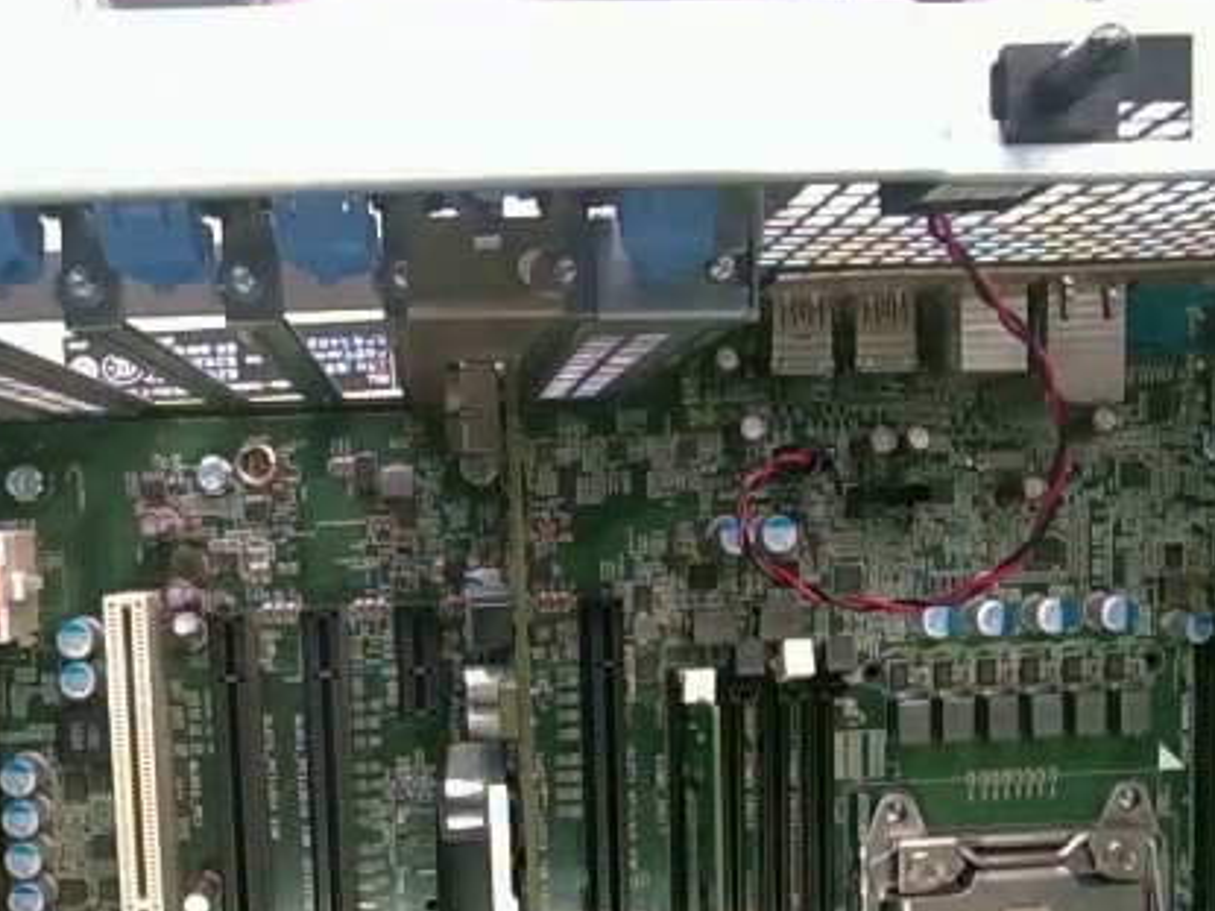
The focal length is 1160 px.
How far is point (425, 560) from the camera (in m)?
0.258
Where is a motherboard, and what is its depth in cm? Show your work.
Pixel: (909, 830)
Endpoints: (10, 836), (1204, 741)
Size in the image = sqrt((1204 - 10)**2 + (836 - 741)**2) = 1198 px
Physical size ~ 27.4 cm
Depth = focal length * physical size / size in the image = 1160 * 27.4 / 1198 = 26.5 cm
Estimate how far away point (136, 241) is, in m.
0.134
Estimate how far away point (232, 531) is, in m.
0.257
